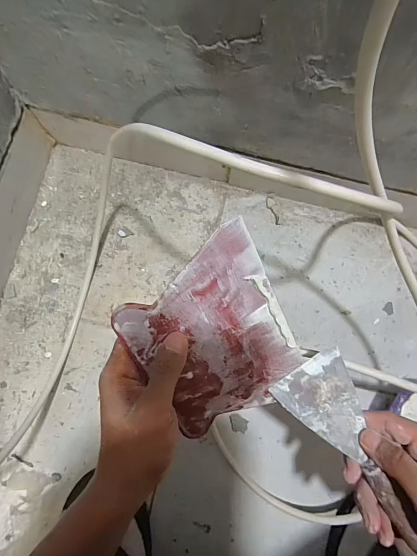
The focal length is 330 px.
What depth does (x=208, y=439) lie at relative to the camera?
0.444 metres

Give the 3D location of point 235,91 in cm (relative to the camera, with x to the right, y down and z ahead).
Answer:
(2.7, -19.0, 33.9)

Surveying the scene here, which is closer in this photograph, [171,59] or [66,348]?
[171,59]

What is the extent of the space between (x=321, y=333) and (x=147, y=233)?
29.8 centimetres

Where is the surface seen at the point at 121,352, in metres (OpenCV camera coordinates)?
(-0.066, 0.057, 0.251)

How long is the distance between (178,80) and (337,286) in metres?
0.347

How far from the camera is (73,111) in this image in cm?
43.4

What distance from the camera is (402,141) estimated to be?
342 mm

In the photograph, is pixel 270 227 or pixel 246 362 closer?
pixel 246 362

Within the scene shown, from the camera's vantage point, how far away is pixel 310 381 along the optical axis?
293 mm

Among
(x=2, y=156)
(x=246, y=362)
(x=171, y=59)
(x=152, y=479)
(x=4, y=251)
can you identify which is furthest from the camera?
(x=4, y=251)

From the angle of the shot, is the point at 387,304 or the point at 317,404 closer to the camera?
the point at 317,404

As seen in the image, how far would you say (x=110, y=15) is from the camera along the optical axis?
11.37 inches

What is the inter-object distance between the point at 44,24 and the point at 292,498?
1.974ft

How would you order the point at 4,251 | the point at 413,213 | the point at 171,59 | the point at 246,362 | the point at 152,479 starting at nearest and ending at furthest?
the point at 152,479 < the point at 246,362 < the point at 171,59 < the point at 4,251 < the point at 413,213

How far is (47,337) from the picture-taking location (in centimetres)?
47.4

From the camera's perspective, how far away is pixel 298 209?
51.7 centimetres

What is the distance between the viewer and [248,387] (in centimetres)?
28.8

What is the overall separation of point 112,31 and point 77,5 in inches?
1.24

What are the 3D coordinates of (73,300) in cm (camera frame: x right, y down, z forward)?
(-19.7, 3.2, 48.5)

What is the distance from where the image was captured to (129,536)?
38.9 centimetres

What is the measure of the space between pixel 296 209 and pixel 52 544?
1.568 ft

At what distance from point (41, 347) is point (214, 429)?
10.58 inches
